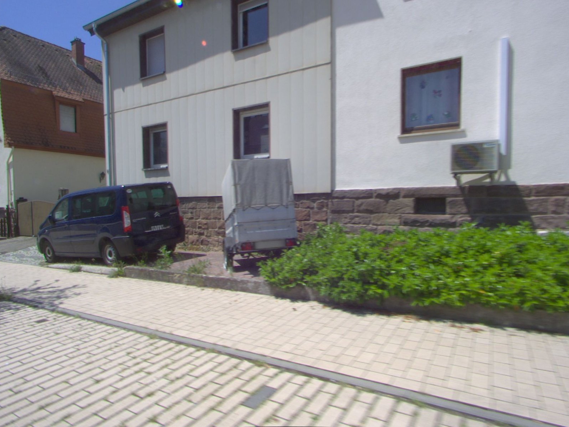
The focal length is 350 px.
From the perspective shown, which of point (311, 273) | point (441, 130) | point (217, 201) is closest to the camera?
point (311, 273)

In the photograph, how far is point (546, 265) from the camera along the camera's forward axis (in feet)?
13.7

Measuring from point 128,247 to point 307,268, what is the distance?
467 centimetres

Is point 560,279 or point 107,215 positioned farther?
point 107,215

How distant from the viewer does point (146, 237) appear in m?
8.40

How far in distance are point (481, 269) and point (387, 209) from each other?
326 cm

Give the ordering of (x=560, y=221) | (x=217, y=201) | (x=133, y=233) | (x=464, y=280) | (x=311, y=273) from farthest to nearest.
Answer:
(x=217, y=201), (x=133, y=233), (x=560, y=221), (x=311, y=273), (x=464, y=280)

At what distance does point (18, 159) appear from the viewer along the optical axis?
54.0 feet

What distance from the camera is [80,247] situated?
8.99 meters

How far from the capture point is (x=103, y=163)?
1999 cm

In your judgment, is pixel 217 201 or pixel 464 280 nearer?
pixel 464 280

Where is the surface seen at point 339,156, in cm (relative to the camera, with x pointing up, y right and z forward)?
(126, 127, 804)

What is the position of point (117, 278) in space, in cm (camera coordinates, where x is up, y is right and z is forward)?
(-136, -365, 763)

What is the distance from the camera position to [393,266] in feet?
16.1

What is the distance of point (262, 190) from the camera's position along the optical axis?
663cm

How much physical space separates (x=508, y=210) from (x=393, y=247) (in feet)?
7.64

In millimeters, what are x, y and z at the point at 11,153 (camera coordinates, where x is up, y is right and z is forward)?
(2703, -12850, 16538)

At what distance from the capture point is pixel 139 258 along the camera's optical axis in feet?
29.9

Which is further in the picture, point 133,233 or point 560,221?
point 133,233

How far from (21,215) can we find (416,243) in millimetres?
17894

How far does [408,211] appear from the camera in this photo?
7.22 m

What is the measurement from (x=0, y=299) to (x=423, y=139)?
8.34 metres

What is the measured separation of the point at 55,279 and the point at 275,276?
5283mm
